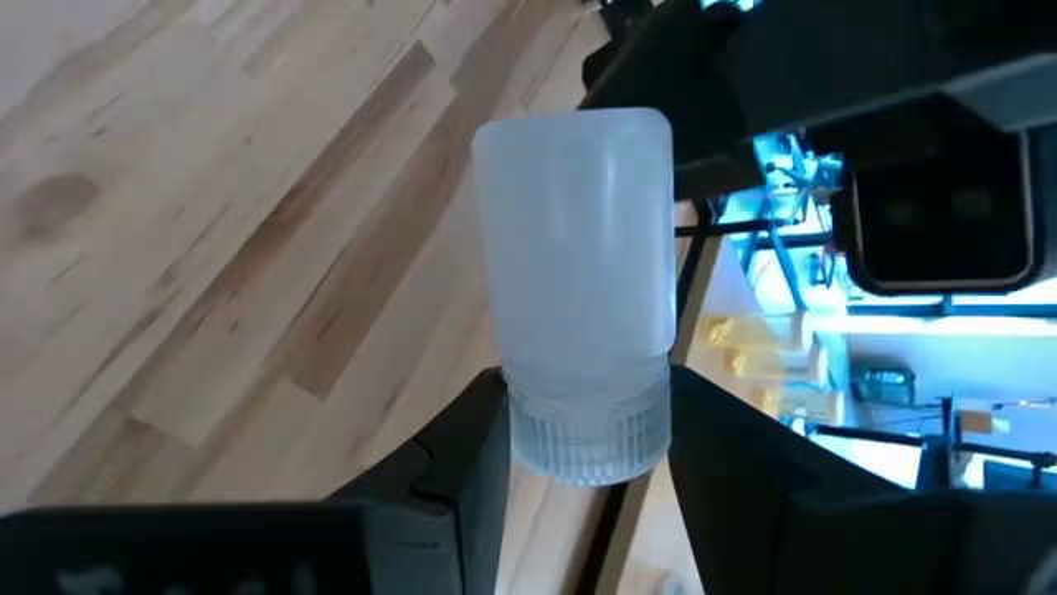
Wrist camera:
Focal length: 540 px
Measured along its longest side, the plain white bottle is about 64 millimeters.
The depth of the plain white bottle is 83 millimeters.
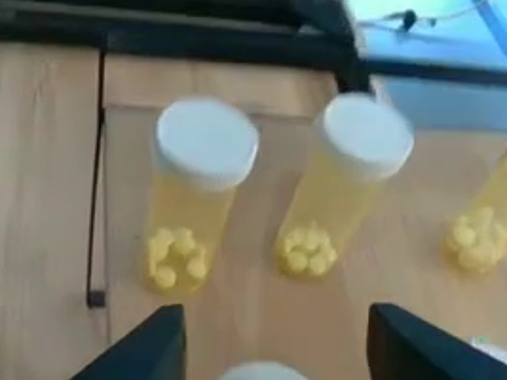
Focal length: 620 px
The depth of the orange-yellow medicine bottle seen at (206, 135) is 154 millimeters.
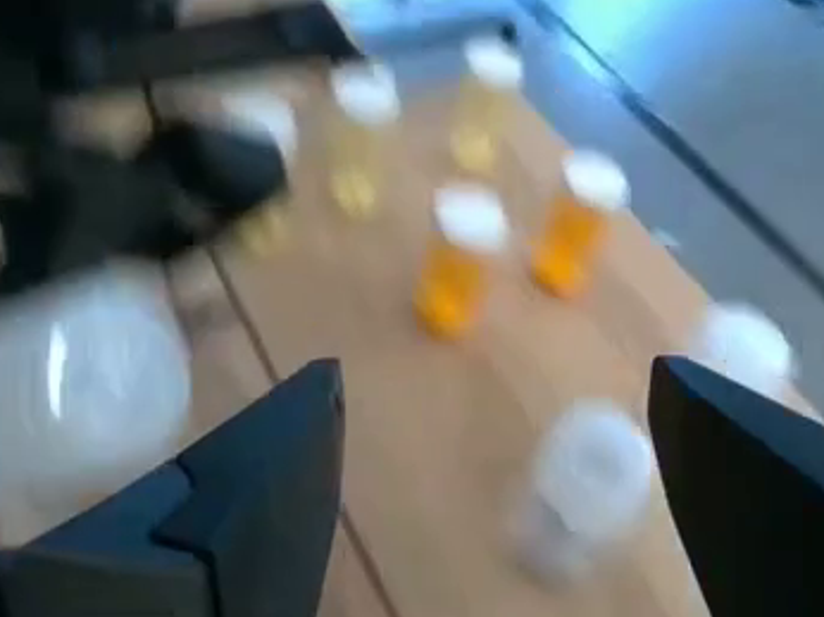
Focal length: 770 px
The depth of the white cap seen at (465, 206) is 280 millimeters.
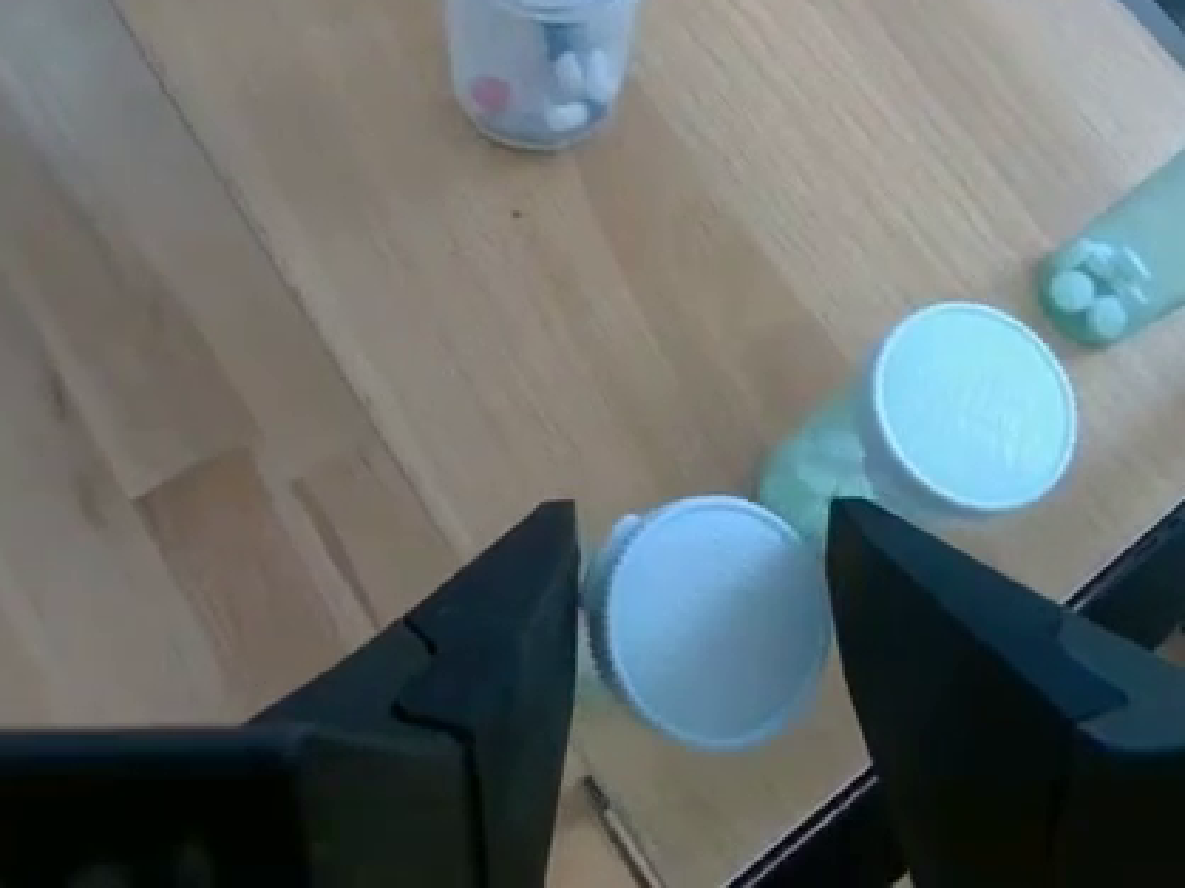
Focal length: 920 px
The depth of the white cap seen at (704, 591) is 98 millimeters.
